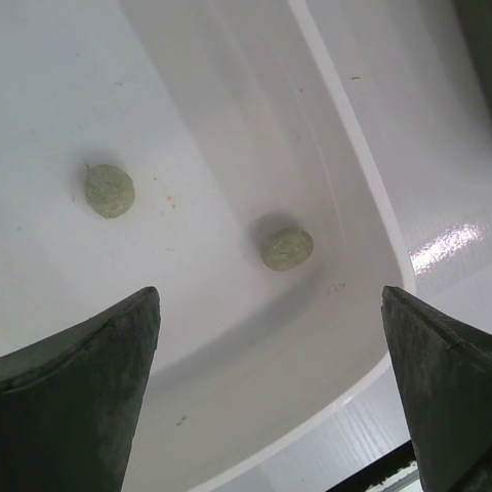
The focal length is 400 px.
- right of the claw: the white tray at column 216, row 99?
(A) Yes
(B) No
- (B)
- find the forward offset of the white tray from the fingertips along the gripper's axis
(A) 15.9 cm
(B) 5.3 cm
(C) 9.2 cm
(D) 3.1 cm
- (A)
